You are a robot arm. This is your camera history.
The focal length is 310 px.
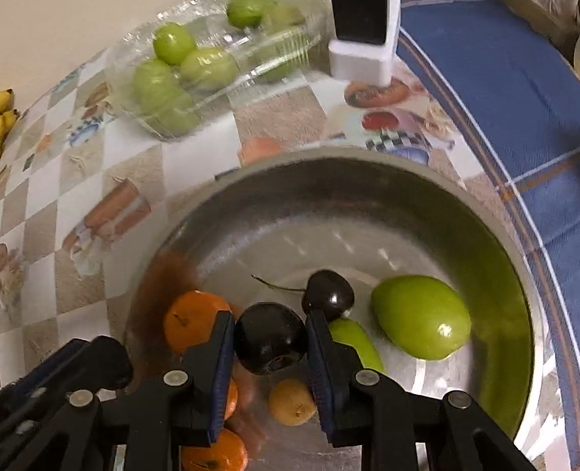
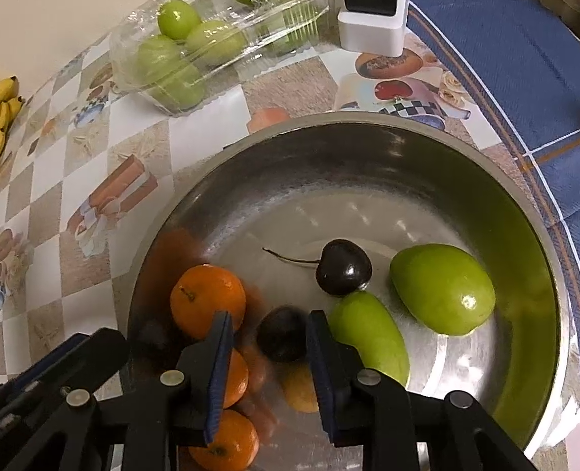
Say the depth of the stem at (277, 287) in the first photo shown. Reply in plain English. Roughly 18.2 centimetres.
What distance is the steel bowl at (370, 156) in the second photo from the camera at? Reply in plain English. Roughly 16.5 centimetres.
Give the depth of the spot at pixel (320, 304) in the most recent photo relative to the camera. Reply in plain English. It's 16.4 centimetres away.
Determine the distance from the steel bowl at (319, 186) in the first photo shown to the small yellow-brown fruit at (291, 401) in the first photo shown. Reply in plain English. I'd say 12.0 centimetres.
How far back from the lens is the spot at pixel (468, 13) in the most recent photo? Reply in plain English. It's roughly 20.0 centimetres from the lens.
